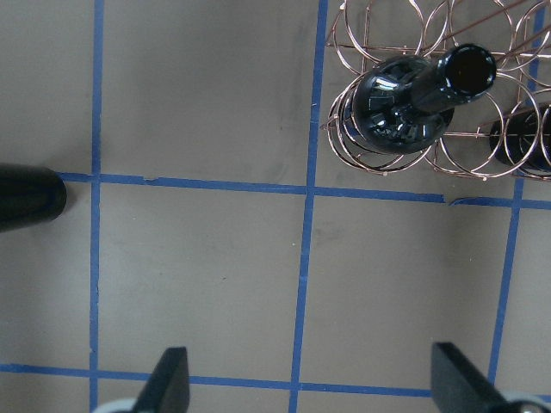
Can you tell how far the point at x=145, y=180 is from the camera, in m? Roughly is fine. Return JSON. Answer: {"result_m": 0.46}
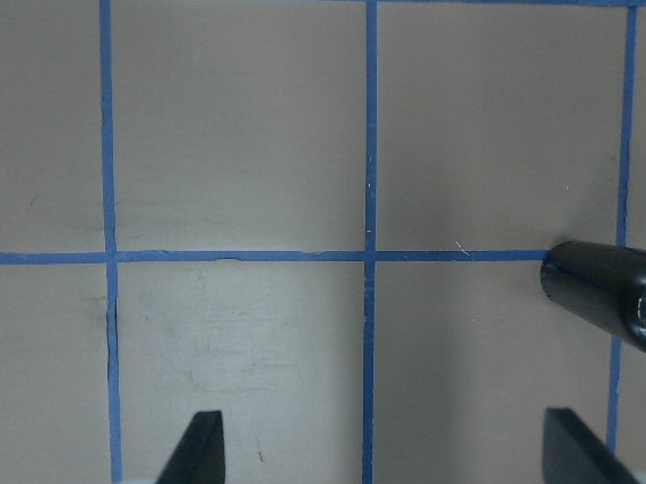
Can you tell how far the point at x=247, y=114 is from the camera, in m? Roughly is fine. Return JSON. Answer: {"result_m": 0.48}
